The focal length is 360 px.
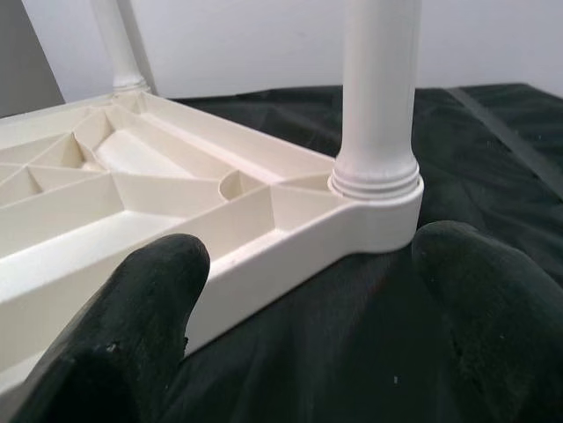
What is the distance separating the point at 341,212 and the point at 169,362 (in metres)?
0.14

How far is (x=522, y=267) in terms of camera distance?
0.223 ft

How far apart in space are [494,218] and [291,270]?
6.00 inches

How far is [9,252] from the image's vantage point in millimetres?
249

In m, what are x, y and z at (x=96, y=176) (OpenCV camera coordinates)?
(-0.138, -0.022, 0.265)

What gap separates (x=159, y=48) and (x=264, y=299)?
52.1 cm

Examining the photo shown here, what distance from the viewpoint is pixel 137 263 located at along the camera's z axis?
75 millimetres

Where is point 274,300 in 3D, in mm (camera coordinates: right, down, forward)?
(-4, 52, 198)

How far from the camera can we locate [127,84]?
59.6 centimetres

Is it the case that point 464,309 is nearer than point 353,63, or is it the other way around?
point 464,309

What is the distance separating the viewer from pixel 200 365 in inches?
6.55

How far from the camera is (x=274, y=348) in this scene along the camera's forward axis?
0.561 feet

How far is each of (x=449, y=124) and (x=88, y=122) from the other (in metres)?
0.44

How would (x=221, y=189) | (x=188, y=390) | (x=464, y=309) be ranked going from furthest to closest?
(x=221, y=189) > (x=188, y=390) > (x=464, y=309)

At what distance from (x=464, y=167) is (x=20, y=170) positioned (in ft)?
1.21

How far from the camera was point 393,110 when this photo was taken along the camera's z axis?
0.613 feet

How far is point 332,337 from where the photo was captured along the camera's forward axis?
0.570 feet

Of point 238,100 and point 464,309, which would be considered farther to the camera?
point 238,100

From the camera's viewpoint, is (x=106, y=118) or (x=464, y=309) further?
(x=106, y=118)

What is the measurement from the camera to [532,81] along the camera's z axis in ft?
1.46

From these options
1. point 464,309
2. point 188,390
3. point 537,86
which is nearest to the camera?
point 464,309

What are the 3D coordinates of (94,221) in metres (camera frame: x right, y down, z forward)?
(-0.145, 0.012, 0.276)

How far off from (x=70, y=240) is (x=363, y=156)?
216 millimetres
